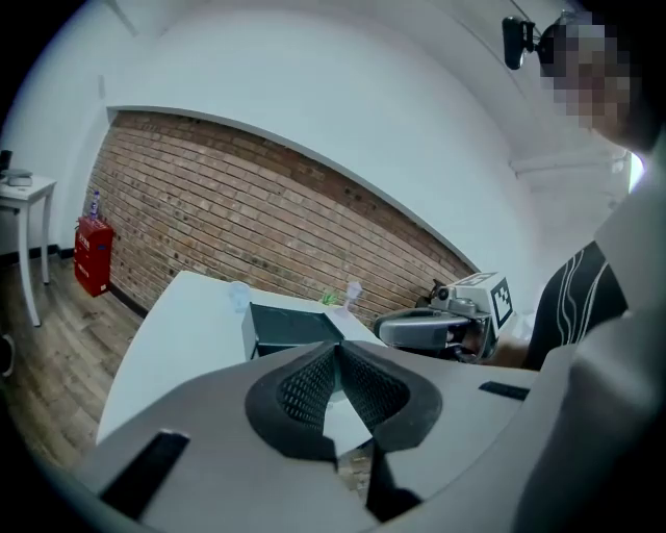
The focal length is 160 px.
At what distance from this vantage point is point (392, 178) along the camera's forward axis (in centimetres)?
74.3

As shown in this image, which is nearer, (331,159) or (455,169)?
(331,159)

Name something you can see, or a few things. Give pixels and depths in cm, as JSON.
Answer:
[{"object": "box", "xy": [287, 328], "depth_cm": 33.9}]

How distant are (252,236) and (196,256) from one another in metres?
0.363

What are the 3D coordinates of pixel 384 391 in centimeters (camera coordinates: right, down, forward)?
(2.4, 5.9, 6.0)

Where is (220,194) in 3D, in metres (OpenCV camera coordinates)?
(-0.606, -0.383, 0.689)

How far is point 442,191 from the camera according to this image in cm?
82.4

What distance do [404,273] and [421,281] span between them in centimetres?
19.0

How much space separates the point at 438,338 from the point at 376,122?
99.8 cm

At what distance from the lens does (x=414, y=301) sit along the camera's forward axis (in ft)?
3.571

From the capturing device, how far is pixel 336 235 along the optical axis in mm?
873

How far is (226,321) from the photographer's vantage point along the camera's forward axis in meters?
0.349

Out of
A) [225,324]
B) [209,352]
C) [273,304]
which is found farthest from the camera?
[273,304]

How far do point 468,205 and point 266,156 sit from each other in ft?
4.473

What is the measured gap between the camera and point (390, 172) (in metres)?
0.733

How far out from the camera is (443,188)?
0.822m

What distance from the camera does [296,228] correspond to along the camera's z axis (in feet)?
2.687

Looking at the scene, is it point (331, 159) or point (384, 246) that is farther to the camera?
point (384, 246)
